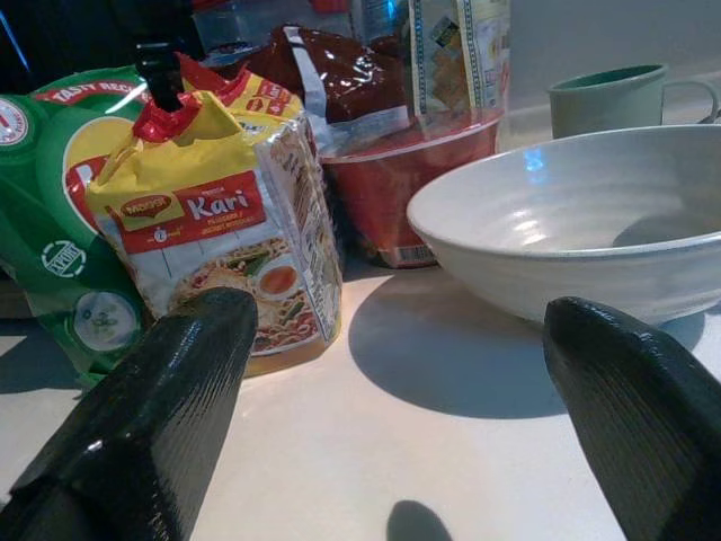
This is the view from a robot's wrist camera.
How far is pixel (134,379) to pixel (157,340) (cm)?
1.0
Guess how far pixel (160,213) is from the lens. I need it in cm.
20.2
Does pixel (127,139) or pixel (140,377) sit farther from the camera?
pixel (127,139)
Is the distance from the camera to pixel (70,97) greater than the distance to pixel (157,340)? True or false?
true
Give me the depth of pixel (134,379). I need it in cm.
6.5
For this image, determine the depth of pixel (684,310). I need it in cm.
15.2
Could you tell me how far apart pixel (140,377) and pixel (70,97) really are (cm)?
25.3
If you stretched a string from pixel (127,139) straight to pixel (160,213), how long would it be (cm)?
4.1
